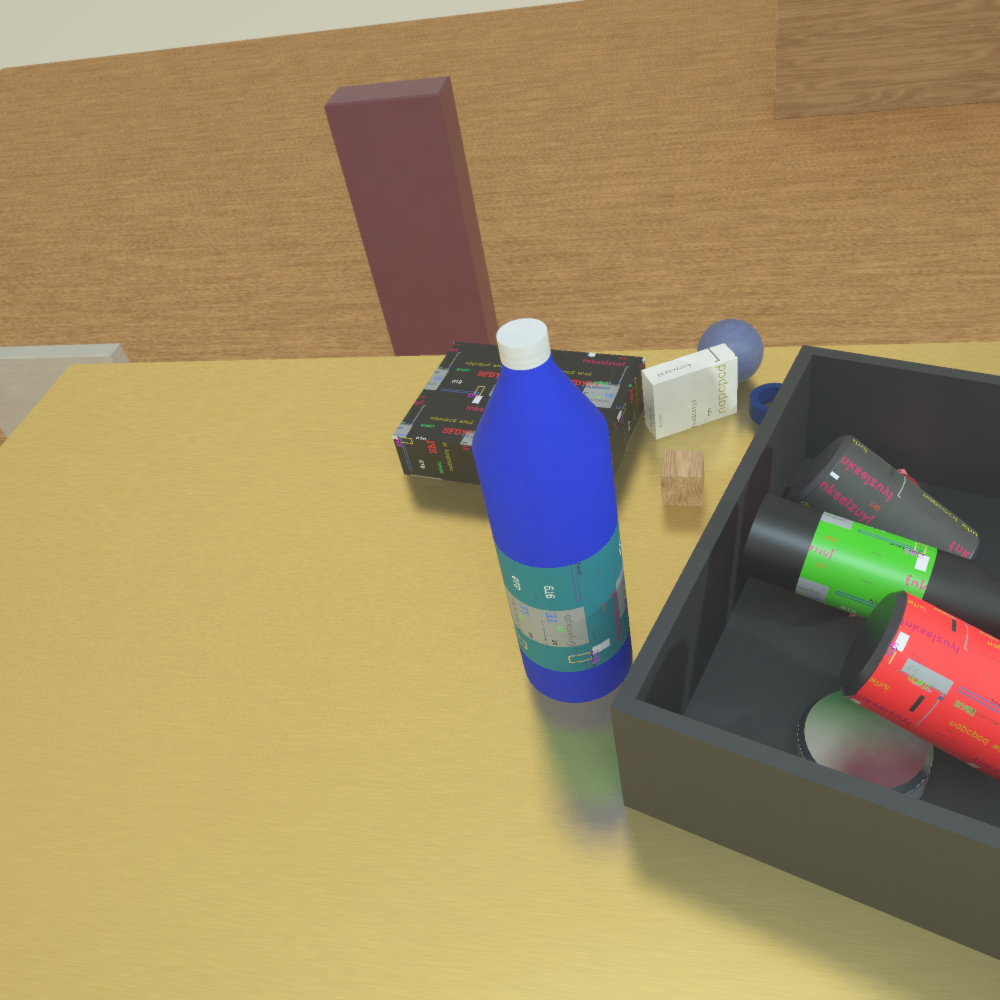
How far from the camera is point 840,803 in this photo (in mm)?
526

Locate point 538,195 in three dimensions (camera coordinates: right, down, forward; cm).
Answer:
(13.3, -105.6, 327.6)

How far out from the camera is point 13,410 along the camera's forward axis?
2161 millimetres

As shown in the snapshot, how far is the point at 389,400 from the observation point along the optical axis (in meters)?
1.060

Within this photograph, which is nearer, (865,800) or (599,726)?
(865,800)

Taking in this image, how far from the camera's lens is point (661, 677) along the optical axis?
624 mm

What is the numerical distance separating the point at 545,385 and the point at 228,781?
407 millimetres

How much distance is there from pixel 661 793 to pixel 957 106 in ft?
11.106

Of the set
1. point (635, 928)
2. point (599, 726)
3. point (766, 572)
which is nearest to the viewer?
point (635, 928)

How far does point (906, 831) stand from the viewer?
0.513 metres

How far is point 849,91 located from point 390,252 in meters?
1.968

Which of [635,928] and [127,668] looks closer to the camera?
[635,928]

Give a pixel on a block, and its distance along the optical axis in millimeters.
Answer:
(682, 477), 842 millimeters

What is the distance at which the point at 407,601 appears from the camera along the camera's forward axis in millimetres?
835

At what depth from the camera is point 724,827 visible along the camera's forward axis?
2.005 feet

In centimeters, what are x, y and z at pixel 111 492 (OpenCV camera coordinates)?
(-41.9, -0.8, 102.0)

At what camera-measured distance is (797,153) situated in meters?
3.190

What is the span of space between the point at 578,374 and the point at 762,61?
3.454m

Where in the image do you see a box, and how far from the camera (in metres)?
[690, 390], 0.910 metres
